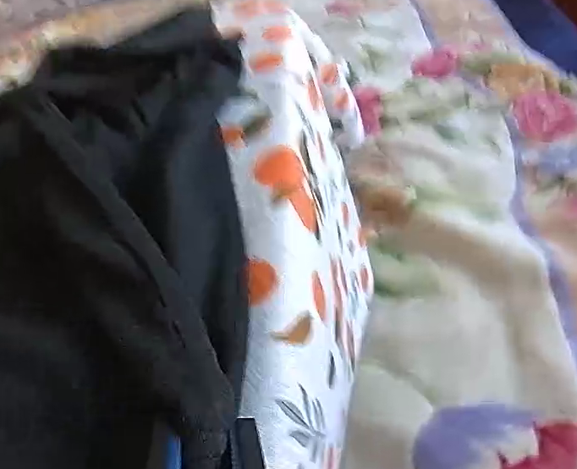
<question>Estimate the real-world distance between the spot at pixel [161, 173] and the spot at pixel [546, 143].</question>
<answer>About 0.54 m apart.</answer>
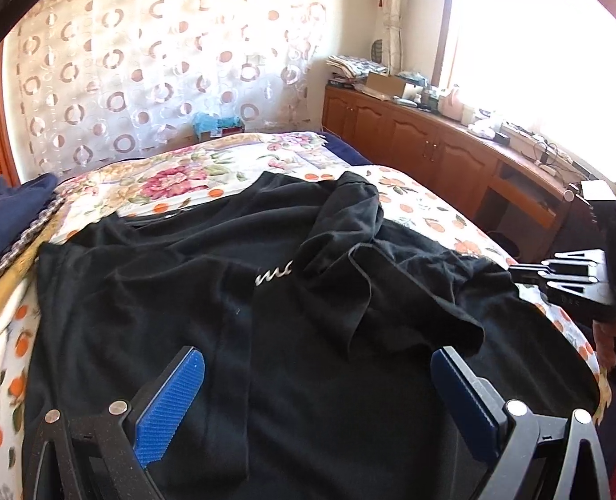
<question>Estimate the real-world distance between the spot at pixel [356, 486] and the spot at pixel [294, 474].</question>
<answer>About 0.03 m apart.</answer>
